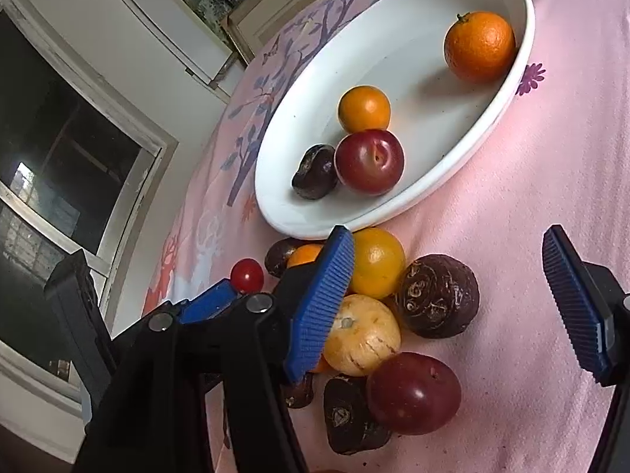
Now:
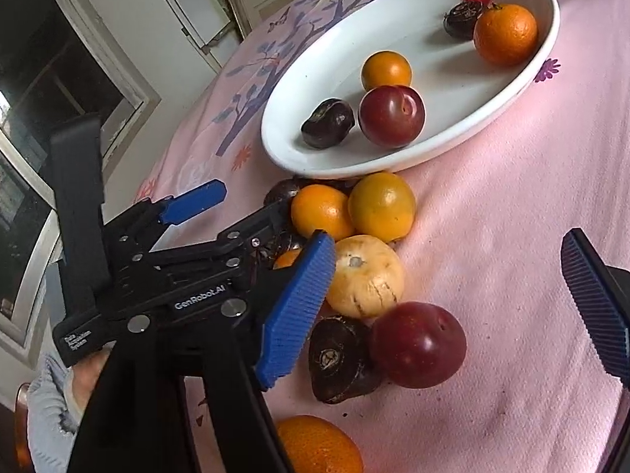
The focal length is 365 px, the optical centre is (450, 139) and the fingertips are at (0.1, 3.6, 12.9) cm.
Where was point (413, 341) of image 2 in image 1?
[405, 391]
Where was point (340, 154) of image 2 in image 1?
[332, 205]
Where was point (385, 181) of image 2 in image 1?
[368, 240]
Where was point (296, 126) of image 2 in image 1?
[288, 177]
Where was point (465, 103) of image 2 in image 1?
[448, 133]
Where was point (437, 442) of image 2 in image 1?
out of view
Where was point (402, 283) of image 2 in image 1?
[398, 337]
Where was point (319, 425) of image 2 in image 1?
out of view
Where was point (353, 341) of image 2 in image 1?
[360, 401]
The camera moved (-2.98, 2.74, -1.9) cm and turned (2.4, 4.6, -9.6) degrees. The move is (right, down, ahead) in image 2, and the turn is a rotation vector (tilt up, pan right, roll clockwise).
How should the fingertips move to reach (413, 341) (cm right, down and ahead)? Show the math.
In image 1: (405, 391)
Lens distortion: too large to triangulate
Depth by eye ≈ 12.2 cm
Right of the camera ≈ -1.4 cm
Down from the camera ≈ 7.6 cm
Offset = (right, down, depth) − fingertips = (-1.4, 7.6, 12.2) − (0.1, 3.6, 12.9) = (-1.5, 4.0, -0.7) cm
Between the fingers? no
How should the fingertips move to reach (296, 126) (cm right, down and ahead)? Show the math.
In image 1: (288, 177)
Lens distortion: small
Corrected for the turn = (288, 177) rotated by (-2.4, -4.6, 9.6) degrees = (245, 163)
Disparity in x = 245 − 296 = -51 px
Pixels from centre = 245 − 450 = -205 px
Depth = (focal length × move right − pixels from centre × move ahead) ÷ disparity = (365 × (-2.98) − (-205) × (-1.9)) ÷ (-51) = (-1087.7 − 389.5) ÷ (-51) = -1477.2 ÷ (-51) = 29.0 cm
Right of the camera ≈ -13.1 cm
Down from the camera ≈ -1.1 cm
Offset = (right, down, depth) − fingertips = (-13.1, -1.1, 29.0) − (0.1, 3.6, 12.9) = (-13.2, -4.7, 16.1) cm
Between the fingers? no
